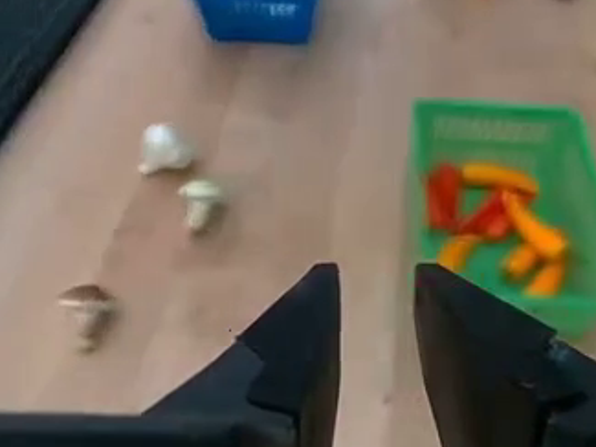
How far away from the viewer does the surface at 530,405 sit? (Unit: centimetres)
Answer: 6.1
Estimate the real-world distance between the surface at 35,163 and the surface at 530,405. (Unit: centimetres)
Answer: 43.6
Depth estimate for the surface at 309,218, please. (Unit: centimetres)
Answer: 40.2
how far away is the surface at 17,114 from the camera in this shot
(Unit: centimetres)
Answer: 46.6
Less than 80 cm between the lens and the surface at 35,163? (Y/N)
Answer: Y
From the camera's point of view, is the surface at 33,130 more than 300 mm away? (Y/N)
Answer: Y
